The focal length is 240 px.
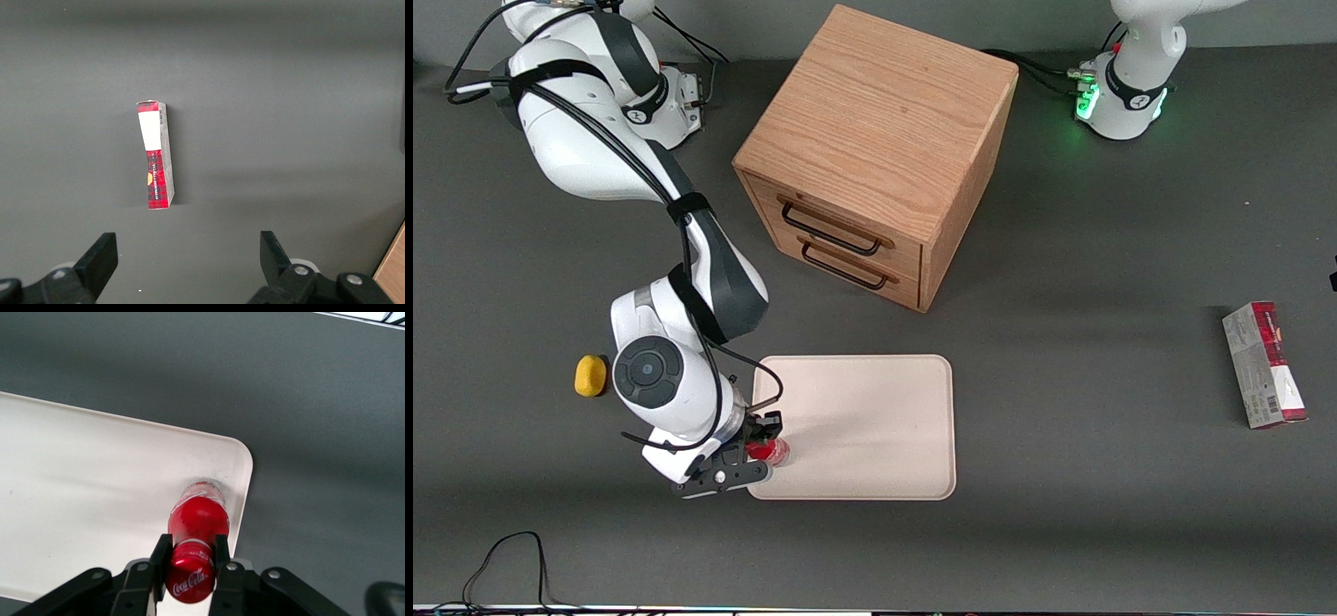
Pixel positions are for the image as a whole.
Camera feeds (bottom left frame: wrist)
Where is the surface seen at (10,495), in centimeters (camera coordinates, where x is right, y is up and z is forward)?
(-26.4, -4.3, 32.6)

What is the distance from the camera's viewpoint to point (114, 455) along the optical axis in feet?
1.049

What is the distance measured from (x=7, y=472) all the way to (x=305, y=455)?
39.7cm

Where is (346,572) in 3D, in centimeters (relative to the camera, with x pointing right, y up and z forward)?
(18.9, -14.5, 32.3)

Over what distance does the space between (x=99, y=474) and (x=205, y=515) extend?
0.202 m

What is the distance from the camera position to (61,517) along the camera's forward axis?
12.85 inches

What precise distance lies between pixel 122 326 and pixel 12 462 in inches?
9.16

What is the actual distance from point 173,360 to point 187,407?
0.205 feet

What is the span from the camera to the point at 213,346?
310 mm

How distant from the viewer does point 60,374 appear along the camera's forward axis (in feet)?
1.036

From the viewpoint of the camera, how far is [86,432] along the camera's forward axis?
31.9 centimetres

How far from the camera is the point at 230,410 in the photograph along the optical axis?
31.4cm

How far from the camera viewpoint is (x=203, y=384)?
0.313m

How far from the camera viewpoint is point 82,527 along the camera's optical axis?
0.326 m
